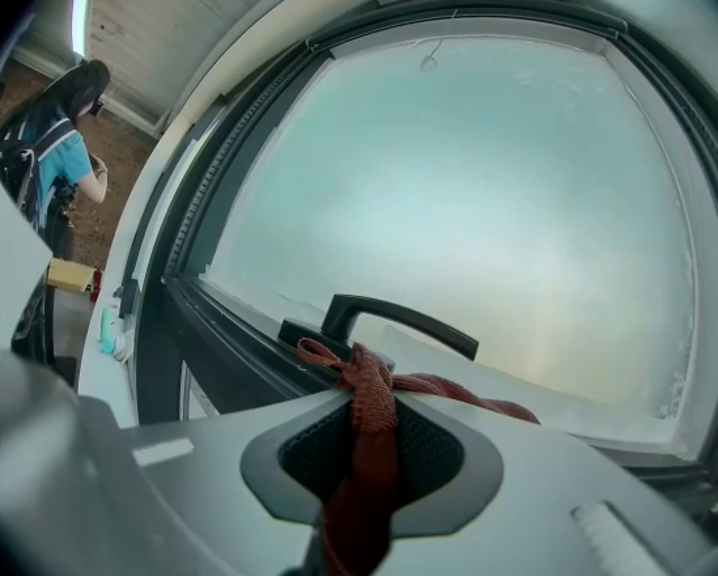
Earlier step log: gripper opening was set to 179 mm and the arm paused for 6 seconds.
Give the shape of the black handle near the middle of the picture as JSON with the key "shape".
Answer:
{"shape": "curved bar"}
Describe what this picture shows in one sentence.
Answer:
A wide-angle view looks onto a frosty, pale interior with a dark frame and a black handle, with a reddish-brown strap tied at the front and a person in a blue top standing at the upper left.
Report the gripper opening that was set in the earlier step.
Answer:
The gripper opening was set to 179 mm.
Quick one: depth of pixel (192, 288)?
Answer:
272 mm.
Camera-to-pixel (213, 372) range?
Answer:
187 mm.
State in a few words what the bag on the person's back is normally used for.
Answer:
Carrying belongings
Pixel (321, 159) is how far from the camera?
Answer:
288 mm.
How far is the point at (369, 419) from where the picture was taken?
Answer:
81 mm.
